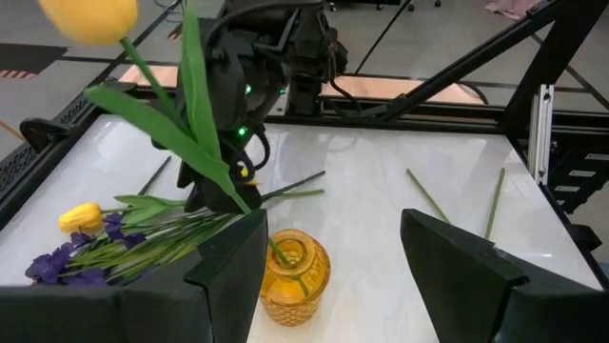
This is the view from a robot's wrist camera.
(1) How far should I advance the hand so its fingertips are level with the yellow tulip at (81,219)?
Solution: 0.229 meters
(2) Is the yellow tulip at (81,219) on the left or right of the gripper as seen in the photo?
Solution: left
